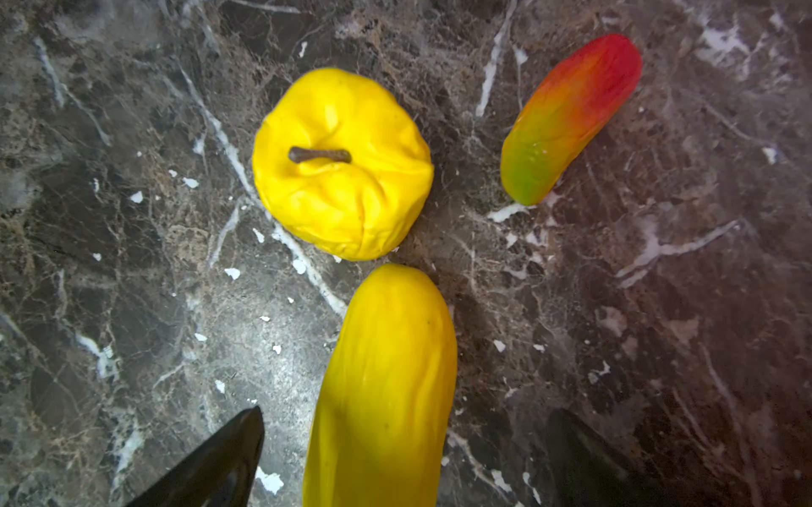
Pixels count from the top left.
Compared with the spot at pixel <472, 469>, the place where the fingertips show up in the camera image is higher.
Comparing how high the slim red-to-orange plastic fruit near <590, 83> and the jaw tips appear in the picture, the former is higher.
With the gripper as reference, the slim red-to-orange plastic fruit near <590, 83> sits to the right.
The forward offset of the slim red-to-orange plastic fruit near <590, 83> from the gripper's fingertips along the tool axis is 8.2 cm.
